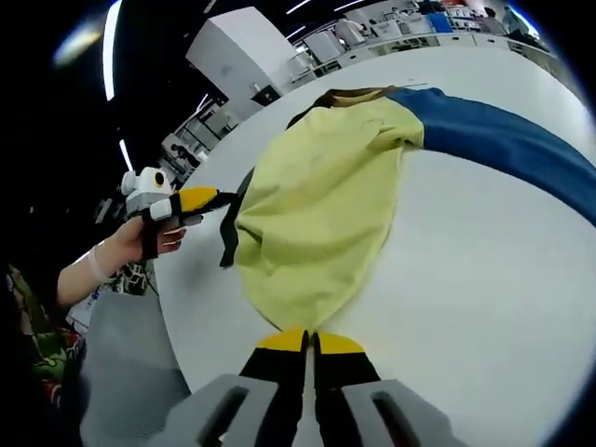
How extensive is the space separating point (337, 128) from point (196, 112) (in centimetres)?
575.1

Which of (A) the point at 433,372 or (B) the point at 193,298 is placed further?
(B) the point at 193,298

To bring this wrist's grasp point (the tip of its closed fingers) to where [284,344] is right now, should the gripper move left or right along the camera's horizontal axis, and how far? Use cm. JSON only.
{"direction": "left", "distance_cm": 2.3}

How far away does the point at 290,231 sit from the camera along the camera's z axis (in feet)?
0.546

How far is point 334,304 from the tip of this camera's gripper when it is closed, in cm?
1.7

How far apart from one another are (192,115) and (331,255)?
235.98 inches

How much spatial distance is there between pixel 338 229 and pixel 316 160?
0.091 m

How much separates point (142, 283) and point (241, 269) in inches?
210.46

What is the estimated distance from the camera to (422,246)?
0.106 meters

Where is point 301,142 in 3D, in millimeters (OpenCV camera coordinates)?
(-9, -139, 265)

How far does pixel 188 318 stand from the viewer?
0.217 meters

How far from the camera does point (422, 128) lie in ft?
0.480

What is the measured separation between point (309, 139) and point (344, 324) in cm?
25.6

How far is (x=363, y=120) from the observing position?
23.0cm

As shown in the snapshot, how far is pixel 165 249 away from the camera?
0.263m

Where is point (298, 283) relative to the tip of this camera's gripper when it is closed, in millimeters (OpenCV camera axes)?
(-18, -21, 17)

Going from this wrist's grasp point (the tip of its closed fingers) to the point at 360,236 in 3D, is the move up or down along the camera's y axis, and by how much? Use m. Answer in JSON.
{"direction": "up", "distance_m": 0.056}

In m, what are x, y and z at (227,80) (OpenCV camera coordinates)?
(-1.236, -2.447, 2.134)

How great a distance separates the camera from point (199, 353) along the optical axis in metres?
0.167

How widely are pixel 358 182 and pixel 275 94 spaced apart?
2667mm

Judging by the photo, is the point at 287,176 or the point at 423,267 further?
the point at 287,176

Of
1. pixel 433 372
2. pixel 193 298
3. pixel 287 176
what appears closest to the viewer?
pixel 433 372

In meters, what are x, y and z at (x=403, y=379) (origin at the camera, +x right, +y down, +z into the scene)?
(0.049, 0.072, 0.071)

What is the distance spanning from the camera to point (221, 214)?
1.088 feet

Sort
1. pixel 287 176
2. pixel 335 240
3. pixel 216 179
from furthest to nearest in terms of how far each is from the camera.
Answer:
pixel 216 179 > pixel 287 176 > pixel 335 240

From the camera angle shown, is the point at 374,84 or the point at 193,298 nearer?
the point at 193,298

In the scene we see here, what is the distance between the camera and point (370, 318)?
102mm
